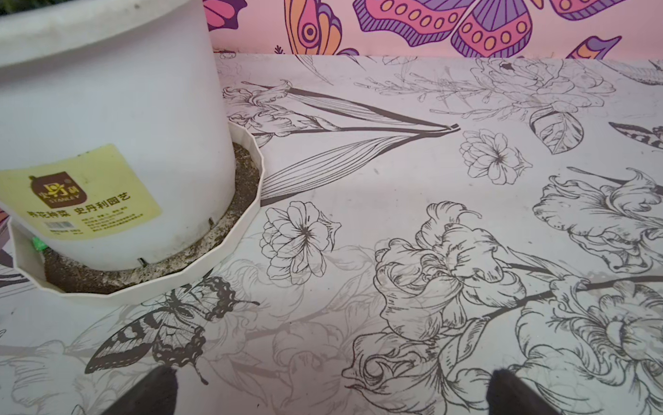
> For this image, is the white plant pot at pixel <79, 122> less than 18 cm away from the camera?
Yes.
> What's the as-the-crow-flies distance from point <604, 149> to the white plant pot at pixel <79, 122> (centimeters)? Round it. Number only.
36
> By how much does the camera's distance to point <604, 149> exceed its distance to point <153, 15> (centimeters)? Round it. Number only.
15
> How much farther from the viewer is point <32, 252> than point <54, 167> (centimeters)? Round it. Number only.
7
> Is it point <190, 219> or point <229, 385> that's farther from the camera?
point <190, 219>
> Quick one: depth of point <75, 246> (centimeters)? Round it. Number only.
18
